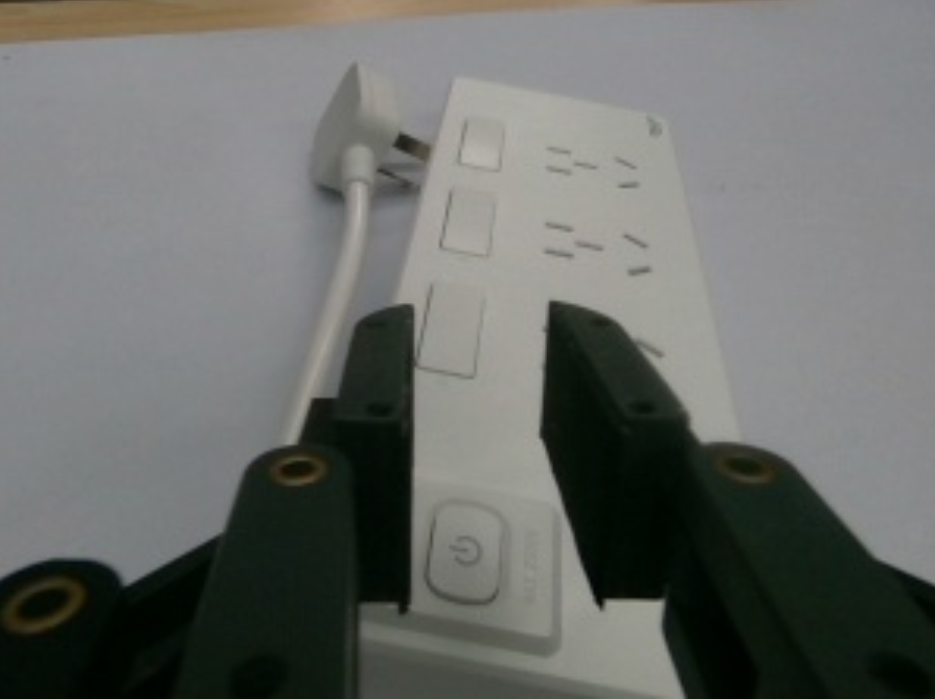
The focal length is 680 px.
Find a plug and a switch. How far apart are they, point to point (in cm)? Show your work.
Plug: pixel (359, 133), depth ≈ 21.9 cm
Switch: pixel (469, 534), depth ≈ 12.6 cm
Offset in the image plane ≈ 10.4 cm
Depth offset = 21.9 − 12.6 = 9.3 cm
Distance = √(offset in the image plane² + depth offset²) = √(10.4² + 9.3²) = 14.0 cm
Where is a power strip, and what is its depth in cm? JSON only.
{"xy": [550, 220], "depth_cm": 20.3}
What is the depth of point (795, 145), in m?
0.314
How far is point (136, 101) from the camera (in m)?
0.268
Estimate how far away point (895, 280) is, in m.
0.248
